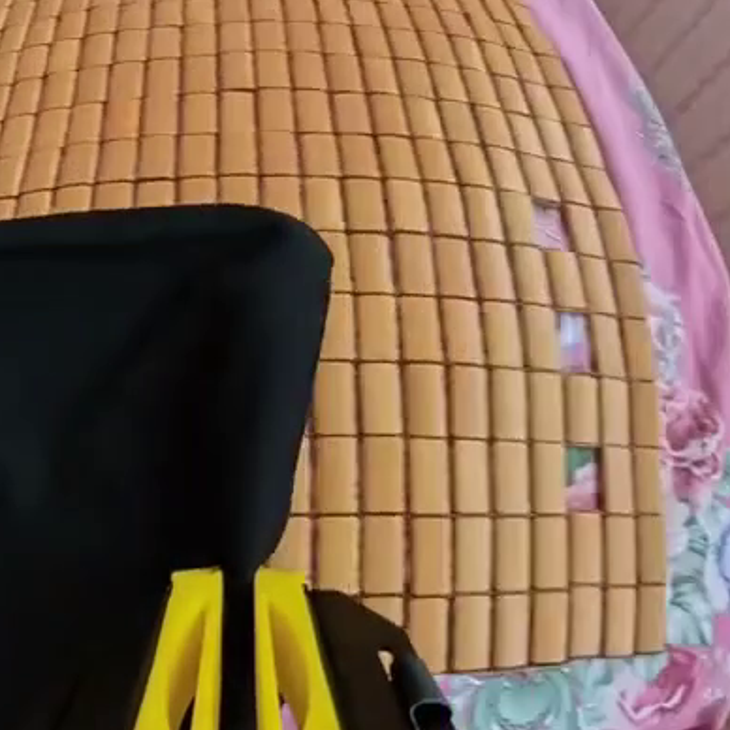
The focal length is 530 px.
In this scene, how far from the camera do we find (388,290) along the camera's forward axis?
270 mm

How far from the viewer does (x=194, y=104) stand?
300mm

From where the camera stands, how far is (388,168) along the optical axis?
11.73 inches

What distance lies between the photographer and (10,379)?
18.2cm

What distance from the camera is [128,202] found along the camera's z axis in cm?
27.1

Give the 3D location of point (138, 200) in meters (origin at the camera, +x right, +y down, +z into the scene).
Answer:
(-0.114, -0.095, 0.273)

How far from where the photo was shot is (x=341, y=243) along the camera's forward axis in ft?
0.902

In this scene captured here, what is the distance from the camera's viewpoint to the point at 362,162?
0.974 ft

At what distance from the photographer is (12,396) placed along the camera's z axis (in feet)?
0.589

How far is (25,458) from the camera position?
6.75 inches
